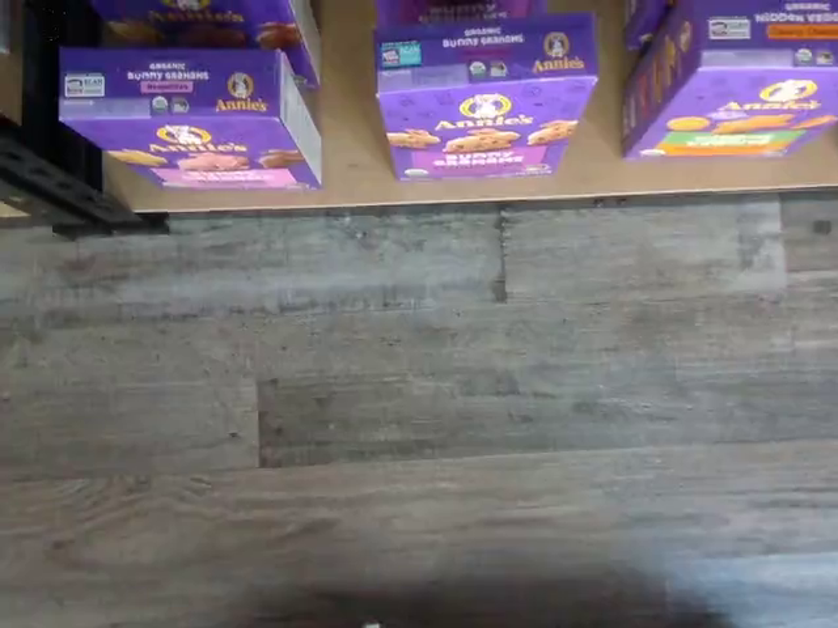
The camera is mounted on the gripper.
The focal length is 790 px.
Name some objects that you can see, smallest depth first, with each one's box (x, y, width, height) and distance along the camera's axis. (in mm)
1. purple cracker box: [59, 48, 263, 140], 493 mm
2. purple cracker box: [623, 0, 215, 158], 506 mm
3. purple cracker box: [377, 13, 221, 168], 509 mm

